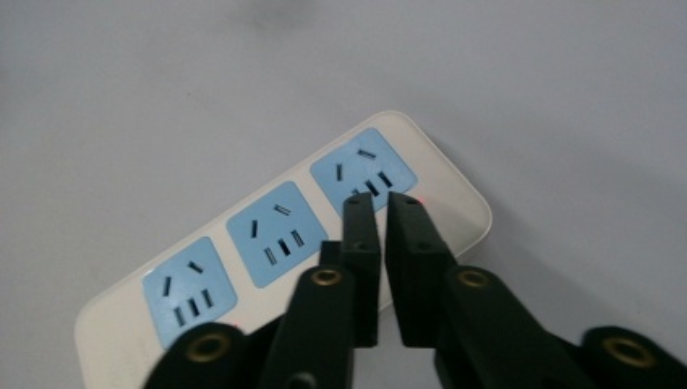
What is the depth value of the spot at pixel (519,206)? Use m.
0.155
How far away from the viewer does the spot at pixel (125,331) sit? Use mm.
138
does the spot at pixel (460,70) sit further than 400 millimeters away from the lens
No
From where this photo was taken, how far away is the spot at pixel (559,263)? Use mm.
143
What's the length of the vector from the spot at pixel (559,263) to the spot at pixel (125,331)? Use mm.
177
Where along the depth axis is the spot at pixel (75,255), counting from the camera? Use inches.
7.6
